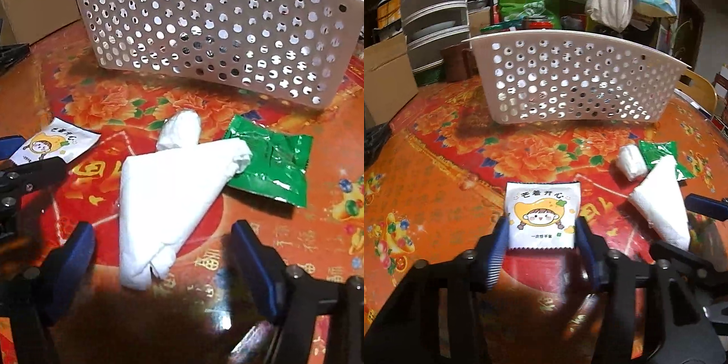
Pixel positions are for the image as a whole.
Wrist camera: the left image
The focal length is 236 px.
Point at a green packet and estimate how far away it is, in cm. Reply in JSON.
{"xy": [274, 163], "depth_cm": 14.2}
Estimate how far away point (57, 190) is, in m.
0.163
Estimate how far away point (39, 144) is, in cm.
18.1
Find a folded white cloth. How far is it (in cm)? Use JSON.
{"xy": [165, 190], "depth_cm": 11.8}
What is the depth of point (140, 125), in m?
0.202
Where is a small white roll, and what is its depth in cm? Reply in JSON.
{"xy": [182, 129], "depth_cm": 15.5}
